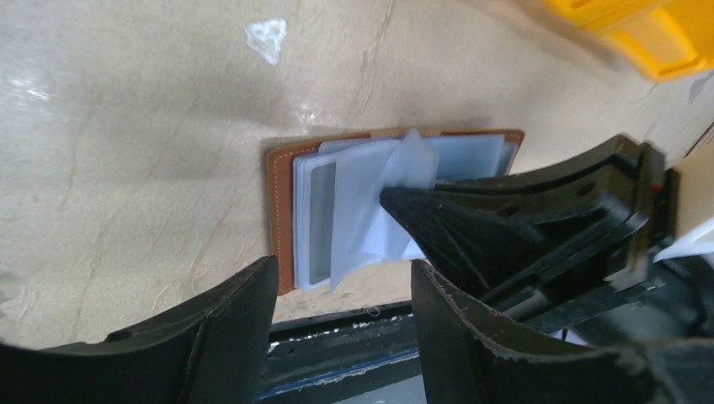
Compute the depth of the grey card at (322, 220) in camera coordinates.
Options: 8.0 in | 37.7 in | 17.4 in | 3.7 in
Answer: 8.0 in
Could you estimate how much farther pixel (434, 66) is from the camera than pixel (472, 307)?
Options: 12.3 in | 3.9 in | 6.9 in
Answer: 3.9 in
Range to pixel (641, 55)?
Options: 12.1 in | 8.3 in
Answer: 8.3 in
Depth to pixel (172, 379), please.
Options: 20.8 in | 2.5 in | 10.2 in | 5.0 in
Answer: 2.5 in
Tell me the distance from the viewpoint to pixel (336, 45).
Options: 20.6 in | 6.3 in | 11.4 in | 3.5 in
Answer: 6.3 in
